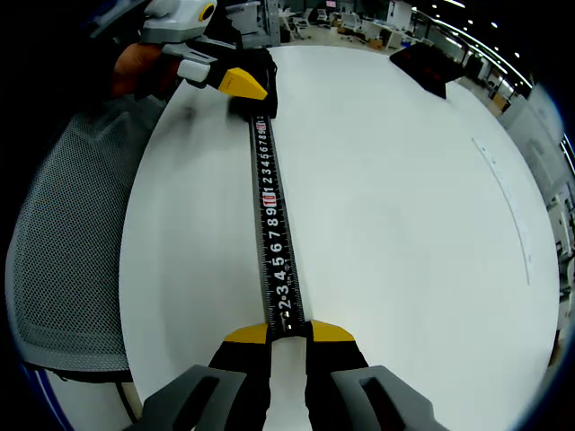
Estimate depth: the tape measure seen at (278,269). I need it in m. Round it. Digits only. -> 0.12
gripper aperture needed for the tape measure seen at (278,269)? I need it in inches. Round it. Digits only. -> 1
